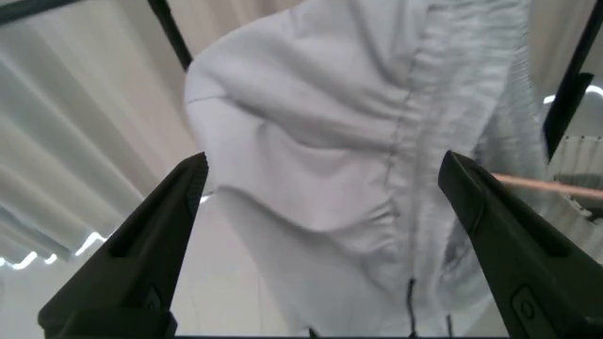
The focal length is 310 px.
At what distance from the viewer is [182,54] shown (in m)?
0.488

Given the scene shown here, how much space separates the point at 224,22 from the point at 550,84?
1.584 m

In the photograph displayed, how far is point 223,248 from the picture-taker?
1.429m

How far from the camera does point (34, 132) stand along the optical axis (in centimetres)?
118.1

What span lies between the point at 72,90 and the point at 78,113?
0.091 m

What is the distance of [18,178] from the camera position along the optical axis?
1308 mm

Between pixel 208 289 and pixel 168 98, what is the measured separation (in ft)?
2.657

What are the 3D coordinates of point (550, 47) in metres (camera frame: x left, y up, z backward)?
(-1.144, 0.560, -1.370)

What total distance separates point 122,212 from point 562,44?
7.379 feet

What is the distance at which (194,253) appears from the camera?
4.703ft

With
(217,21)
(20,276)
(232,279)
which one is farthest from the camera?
(20,276)

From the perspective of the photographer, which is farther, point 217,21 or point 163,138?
point 163,138

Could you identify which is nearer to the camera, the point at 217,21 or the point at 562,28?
the point at 217,21

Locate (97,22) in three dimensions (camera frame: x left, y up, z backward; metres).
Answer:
(0.663, 0.490, -0.995)

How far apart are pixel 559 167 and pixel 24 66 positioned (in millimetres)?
1841

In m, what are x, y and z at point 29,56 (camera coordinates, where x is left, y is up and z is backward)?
(0.915, 0.387, -1.028)

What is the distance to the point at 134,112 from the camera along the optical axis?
1264 millimetres

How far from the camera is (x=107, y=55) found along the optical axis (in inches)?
42.27

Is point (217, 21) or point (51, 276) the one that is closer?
point (217, 21)

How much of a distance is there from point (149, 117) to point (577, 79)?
1379 mm

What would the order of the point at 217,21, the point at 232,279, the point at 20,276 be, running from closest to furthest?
the point at 217,21 → the point at 232,279 → the point at 20,276

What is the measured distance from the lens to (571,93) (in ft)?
2.138

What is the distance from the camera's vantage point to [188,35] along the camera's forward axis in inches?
43.61
